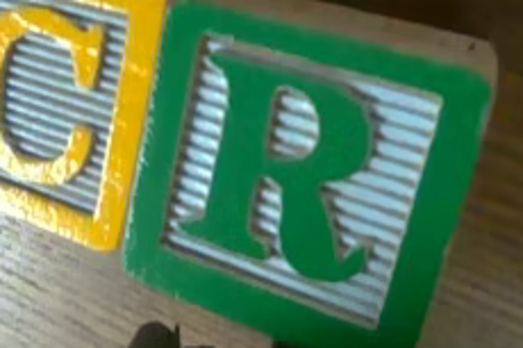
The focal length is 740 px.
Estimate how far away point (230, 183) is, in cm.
7.1
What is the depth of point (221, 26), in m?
0.07
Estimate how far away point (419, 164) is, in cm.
6.5
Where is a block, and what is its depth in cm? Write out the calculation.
Position in the image: (321, 98)
Opposite edges: (146, 141), (459, 215)
Apparent size = √((459 − 146)² + (215 − 141)²) = 322 px
Real size ≈ 3.0 cm
Depth = focal length × real size ÷ apparent size = 740 × 3.0 ÷ 322 = 6.9 cm
